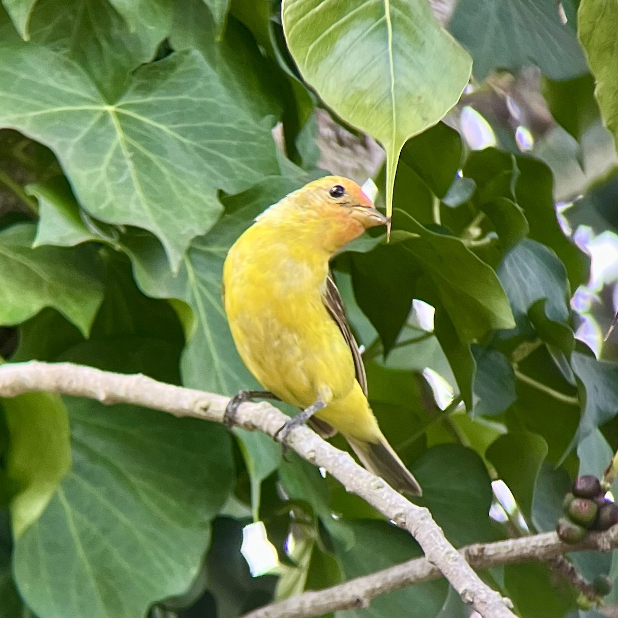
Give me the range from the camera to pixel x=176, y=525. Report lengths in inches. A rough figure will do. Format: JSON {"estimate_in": 23}
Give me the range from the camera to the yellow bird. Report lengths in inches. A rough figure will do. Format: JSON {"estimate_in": 26}
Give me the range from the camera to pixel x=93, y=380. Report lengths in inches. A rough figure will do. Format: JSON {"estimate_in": 21}
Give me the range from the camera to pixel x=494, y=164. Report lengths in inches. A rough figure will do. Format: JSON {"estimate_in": 25}
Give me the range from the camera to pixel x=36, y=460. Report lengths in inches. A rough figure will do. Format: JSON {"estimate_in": 22}
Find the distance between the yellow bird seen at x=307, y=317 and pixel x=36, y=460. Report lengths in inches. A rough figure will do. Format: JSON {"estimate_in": 6}
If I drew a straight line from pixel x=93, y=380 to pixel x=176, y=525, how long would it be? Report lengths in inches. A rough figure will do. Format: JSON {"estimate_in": 3}
